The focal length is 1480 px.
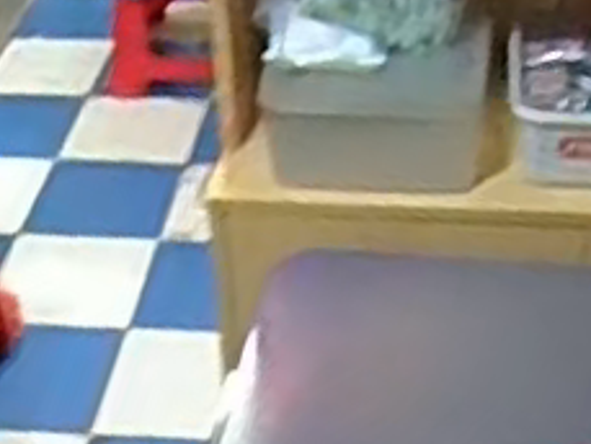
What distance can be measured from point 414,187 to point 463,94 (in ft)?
0.392

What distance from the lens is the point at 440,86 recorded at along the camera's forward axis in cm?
167.8

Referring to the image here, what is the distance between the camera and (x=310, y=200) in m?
1.696

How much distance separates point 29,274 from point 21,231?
12.2 cm

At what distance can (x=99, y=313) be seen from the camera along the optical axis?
2.463 meters

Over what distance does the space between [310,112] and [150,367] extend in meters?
0.724

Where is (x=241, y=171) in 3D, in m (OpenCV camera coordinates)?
(-0.062, -0.058, 1.695)

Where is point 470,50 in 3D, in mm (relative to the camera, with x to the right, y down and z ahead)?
(202, -198, 1695)

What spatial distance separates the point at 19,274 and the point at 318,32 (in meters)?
1.063

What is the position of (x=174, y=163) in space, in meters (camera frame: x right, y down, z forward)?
(-0.222, -0.107, 2.733)

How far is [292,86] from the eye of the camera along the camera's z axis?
5.459 feet

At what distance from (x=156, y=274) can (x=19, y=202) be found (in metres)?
0.313

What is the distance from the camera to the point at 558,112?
163.1cm

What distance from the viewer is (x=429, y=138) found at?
1677 millimetres

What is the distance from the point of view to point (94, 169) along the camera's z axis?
8.974 feet

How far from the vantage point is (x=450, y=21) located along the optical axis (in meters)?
1.683

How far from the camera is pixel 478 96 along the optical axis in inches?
65.76

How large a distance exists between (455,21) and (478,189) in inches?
7.76
